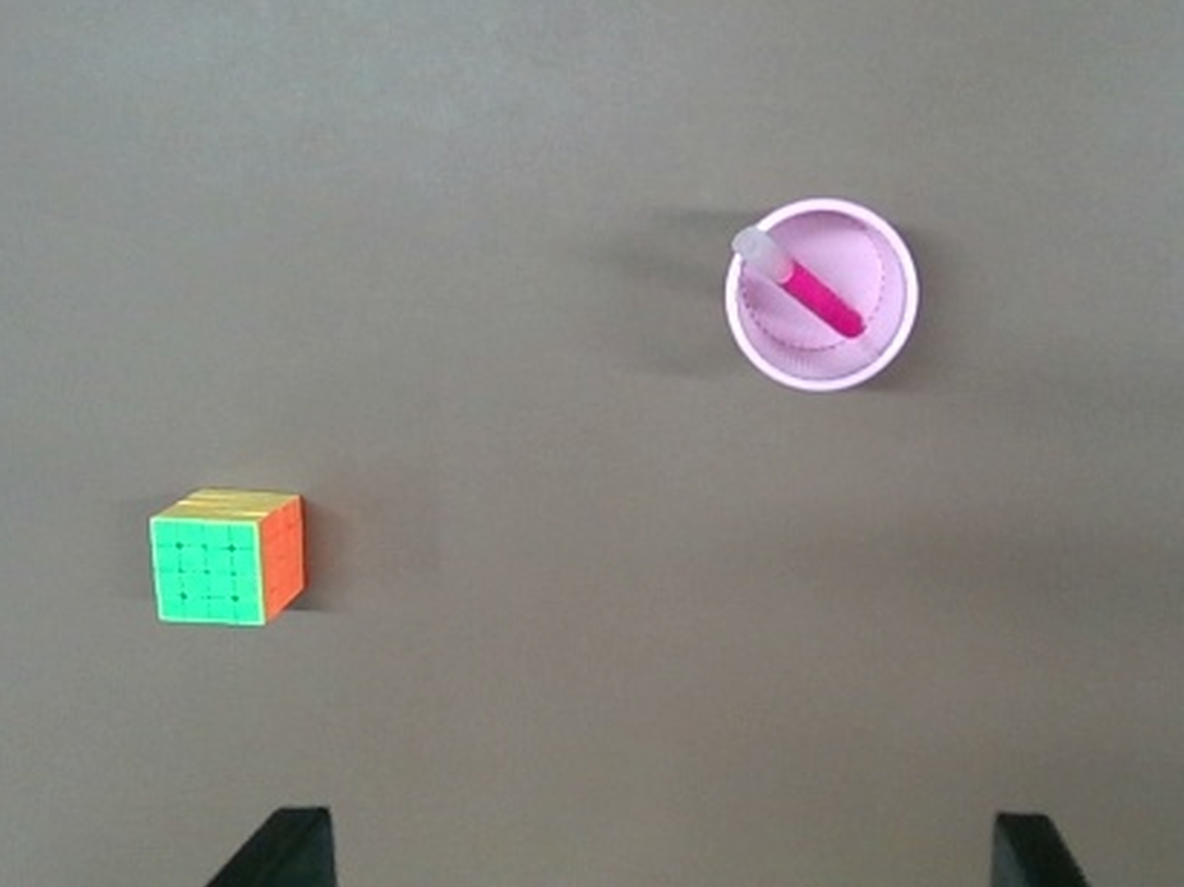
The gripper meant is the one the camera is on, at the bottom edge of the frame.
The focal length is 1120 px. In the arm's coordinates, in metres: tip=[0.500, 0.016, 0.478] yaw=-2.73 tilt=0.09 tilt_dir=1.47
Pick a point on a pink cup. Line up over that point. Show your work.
Pink cup: pixel (822, 295)
Where the gripper would land: (752, 431)
Error right in the image ~ 0.038 m
Error up in the image ~ 0.077 m
Image right, in the arm's axes = (cos(yaw), sin(yaw)) = (cos(-2.73), sin(-2.73)) = (-0.916, -0.400)
Image up, in the arm's axes = (-sin(yaw), cos(yaw)) = (0.400, -0.916)
Move = error right * image right + error up * image up = 0.038 * (-0.916, -0.400) + 0.077 * (0.400, -0.916) = (-0.004, -0.086) m
New position = tip + move = (0.500, 0.016) + (-0.004, -0.086) = (0.496, -0.070) m
Distance to move = sqrt((-0.004)**2 + (-0.086)**2) = 0.086 m
Already lined up (within 0.02 m)? 0.086 >= 0.02, so no
